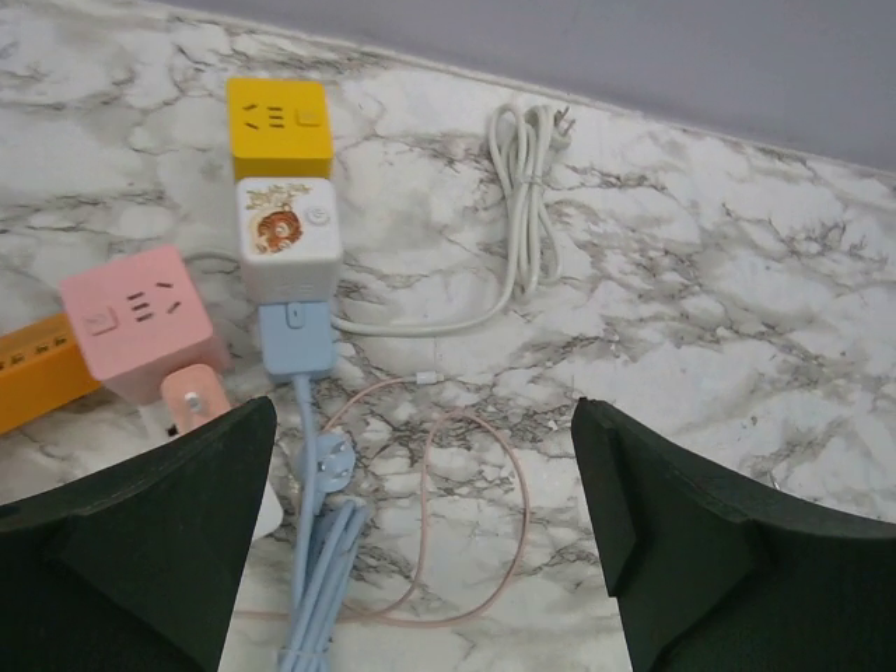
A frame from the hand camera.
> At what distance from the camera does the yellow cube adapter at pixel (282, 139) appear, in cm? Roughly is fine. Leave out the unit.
33
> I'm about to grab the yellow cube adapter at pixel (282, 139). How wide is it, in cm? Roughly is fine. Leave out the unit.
6
